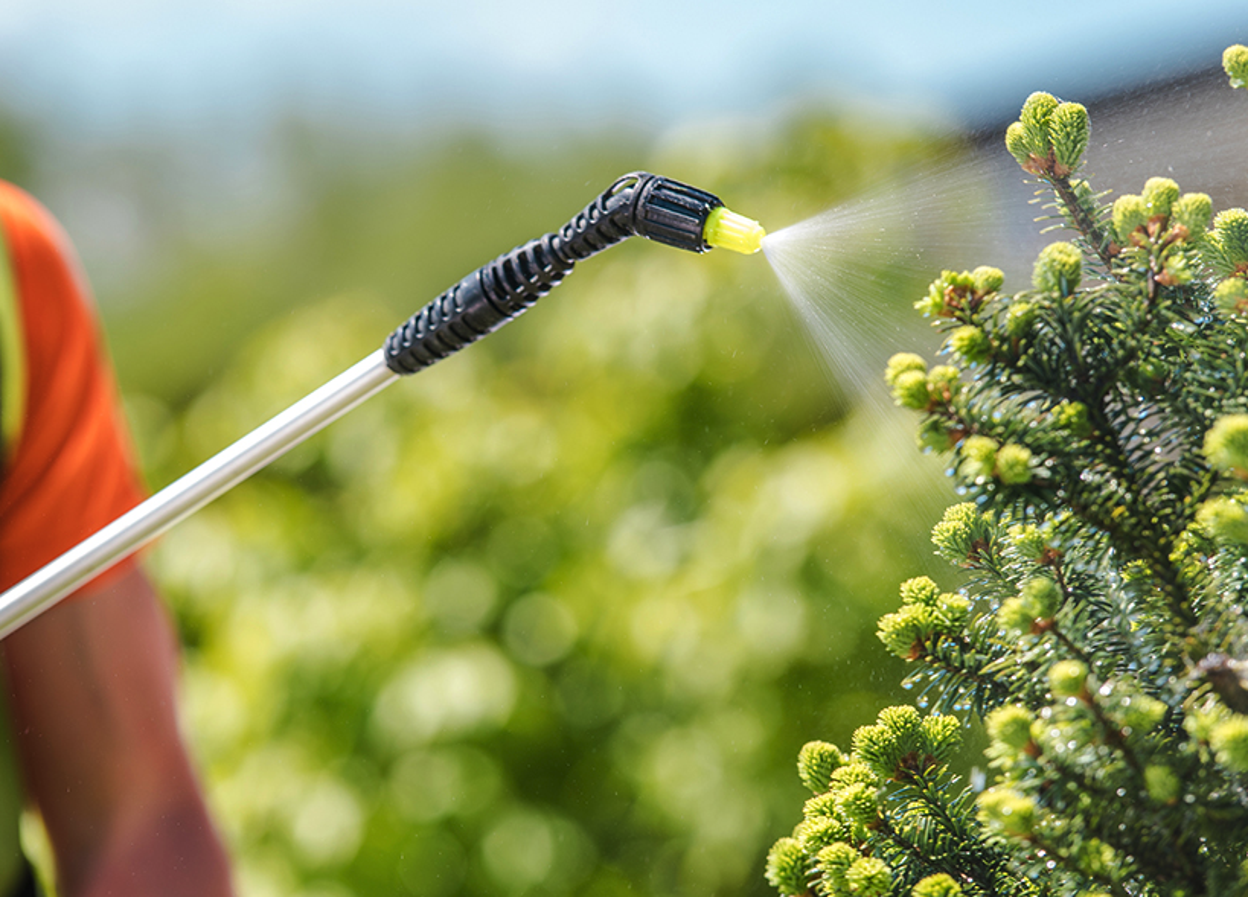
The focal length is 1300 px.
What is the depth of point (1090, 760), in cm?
35.8
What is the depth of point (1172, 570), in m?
0.37
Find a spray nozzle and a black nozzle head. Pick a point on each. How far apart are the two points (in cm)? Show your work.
Spray nozzle: at (563, 255), depth ≈ 42.5 cm
Black nozzle head: at (669, 210), depth ≈ 39.9 cm
Difference in the image plane ≈ 3.5 cm
Depth difference = 42.5 - 39.9 = 2.6 cm
Total distance = √(difference in the image plane² + depth difference²) = √(3.5² + 2.6²) = 4.4 cm
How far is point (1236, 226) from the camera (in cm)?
39.8
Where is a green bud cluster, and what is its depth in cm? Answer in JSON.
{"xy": [907, 742], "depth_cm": 41.3}
